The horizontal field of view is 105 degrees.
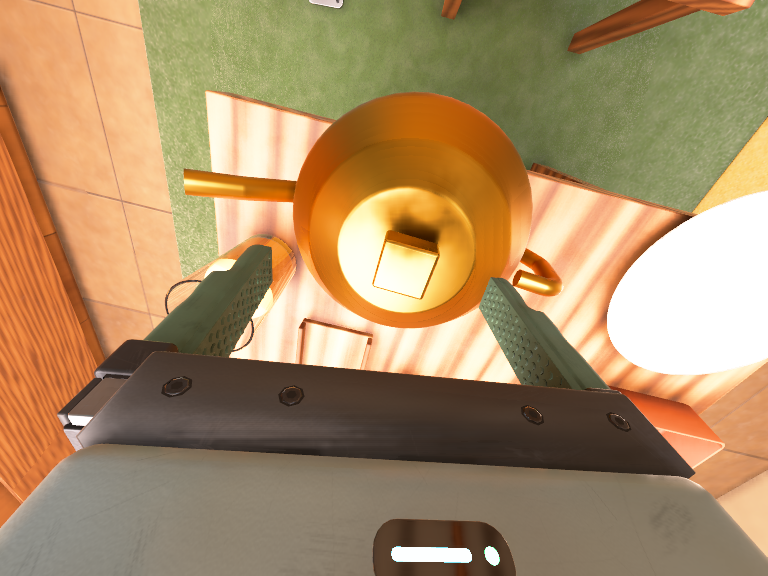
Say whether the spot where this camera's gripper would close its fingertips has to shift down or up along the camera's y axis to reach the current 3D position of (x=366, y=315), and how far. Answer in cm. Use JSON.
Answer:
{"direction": "down", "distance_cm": 2.4}

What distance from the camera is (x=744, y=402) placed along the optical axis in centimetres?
132.3

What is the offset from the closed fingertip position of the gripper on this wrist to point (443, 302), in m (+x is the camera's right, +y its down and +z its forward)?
(0.038, 0.014, 0.033)

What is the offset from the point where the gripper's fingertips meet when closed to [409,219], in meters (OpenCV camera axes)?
(0.014, -0.032, 0.007)

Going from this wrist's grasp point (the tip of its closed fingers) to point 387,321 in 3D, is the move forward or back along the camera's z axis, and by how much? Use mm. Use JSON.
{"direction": "forward", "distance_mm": 55}

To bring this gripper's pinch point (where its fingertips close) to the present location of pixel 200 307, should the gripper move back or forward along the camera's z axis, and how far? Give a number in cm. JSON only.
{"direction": "back", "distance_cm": 6.0}

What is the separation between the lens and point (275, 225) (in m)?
0.31

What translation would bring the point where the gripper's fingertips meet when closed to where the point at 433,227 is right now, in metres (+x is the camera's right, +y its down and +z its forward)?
(0.028, -0.028, 0.008)

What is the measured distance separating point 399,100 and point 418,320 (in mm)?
133

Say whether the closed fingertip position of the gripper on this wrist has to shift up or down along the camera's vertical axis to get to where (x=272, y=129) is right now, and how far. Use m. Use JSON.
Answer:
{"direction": "up", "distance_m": 0.137}

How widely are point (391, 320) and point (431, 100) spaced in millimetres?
134

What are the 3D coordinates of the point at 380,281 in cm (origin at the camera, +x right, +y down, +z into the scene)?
(-0.2, -0.4, 16.1)

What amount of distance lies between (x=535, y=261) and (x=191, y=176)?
0.24 meters

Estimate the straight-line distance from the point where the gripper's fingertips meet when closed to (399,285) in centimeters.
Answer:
1.3

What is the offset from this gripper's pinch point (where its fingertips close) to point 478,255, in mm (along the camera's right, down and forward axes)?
(55, -14, 15)

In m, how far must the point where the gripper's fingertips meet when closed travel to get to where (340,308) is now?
0.21

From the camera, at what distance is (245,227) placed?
0.32m

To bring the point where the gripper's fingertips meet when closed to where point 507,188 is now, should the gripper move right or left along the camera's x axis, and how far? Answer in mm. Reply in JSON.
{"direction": "right", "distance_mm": 69}

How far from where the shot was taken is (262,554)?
3.6 centimetres

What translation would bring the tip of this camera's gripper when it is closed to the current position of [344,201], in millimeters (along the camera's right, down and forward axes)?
(-21, -43, 10)
